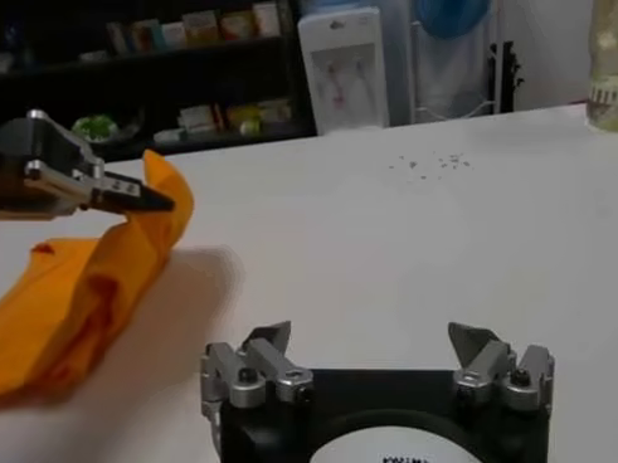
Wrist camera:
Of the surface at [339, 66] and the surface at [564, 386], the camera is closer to the surface at [564, 386].
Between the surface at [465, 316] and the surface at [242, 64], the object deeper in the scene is the surface at [242, 64].
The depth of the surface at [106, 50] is 197 cm.
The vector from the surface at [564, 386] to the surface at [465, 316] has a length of 8 cm.
